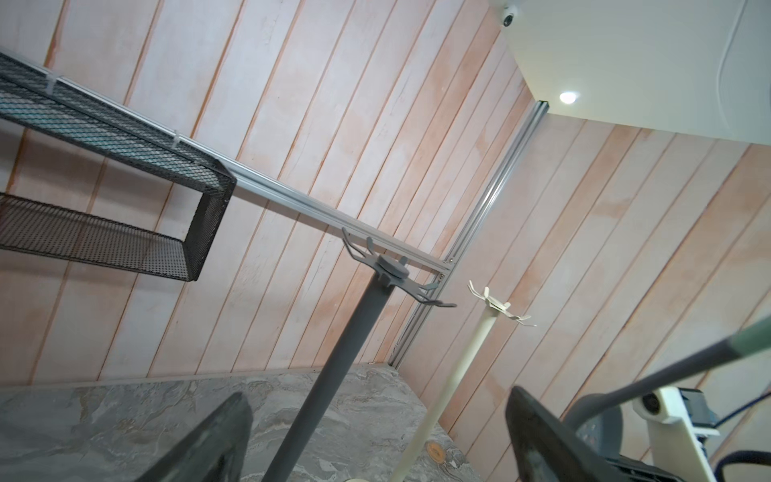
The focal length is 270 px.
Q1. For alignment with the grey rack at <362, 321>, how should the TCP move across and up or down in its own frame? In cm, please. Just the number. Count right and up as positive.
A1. (-1.2, -4.5)

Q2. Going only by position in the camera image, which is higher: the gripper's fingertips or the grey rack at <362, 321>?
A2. the grey rack at <362, 321>

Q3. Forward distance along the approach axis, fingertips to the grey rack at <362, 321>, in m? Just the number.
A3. 0.089

